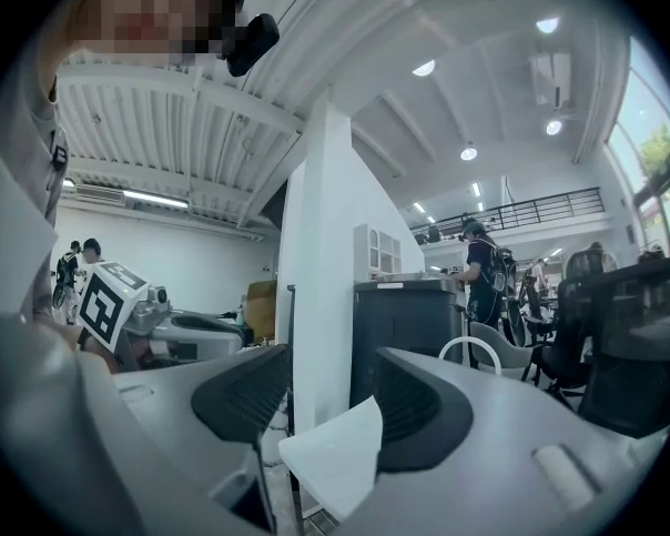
Query: what's the real distance the spot at pixel 440,230 to the spot at pixel 227,178
A) 965 centimeters
B) 364 centimeters
C) 593 centimeters
Result: C
Query: Guess how far the spot at pixel 268,253 is from the lens.
A) 409 centimeters
B) 867 centimeters
Result: A
Query: is the camera less than 1000 centimeters away from the spot at pixel 389,164
A) Yes
B) No
Result: A
